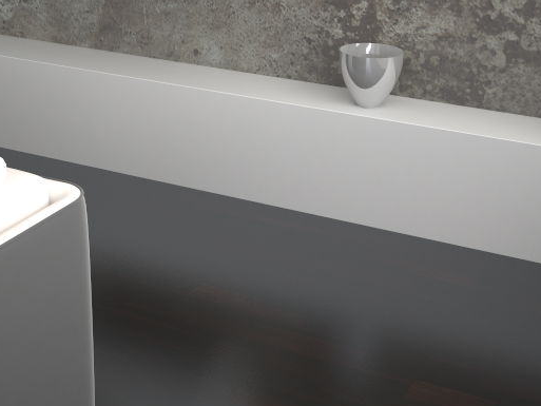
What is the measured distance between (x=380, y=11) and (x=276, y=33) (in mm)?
417

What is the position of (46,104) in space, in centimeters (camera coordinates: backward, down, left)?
(-362, -38, 87)

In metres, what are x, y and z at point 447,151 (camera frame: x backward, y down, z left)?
(-2.95, -0.16, -0.57)

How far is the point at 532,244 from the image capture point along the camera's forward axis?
2.93 meters

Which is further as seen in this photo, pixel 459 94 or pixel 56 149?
pixel 56 149

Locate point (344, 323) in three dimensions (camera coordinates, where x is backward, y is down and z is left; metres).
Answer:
(-2.58, 0.32, -0.20)

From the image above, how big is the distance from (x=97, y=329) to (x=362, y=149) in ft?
3.51

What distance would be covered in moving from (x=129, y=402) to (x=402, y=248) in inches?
44.4

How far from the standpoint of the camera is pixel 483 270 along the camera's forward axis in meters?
2.89

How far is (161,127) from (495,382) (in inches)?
63.2

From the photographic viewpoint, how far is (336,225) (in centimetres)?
317

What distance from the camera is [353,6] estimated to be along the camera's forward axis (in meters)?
3.21

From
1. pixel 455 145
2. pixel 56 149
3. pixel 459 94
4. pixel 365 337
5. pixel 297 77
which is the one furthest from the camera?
pixel 56 149

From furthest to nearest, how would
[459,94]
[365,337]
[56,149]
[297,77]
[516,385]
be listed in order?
[56,149]
[297,77]
[459,94]
[365,337]
[516,385]

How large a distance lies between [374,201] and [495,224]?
0.41 m

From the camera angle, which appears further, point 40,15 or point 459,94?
point 40,15

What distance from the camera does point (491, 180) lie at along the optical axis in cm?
291

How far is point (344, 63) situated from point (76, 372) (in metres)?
1.63

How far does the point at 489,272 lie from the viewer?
9.43 ft

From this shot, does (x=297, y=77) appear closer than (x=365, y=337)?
No

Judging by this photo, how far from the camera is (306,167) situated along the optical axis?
3196mm

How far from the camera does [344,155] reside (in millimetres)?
3117

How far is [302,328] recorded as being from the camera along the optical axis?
8.37 ft
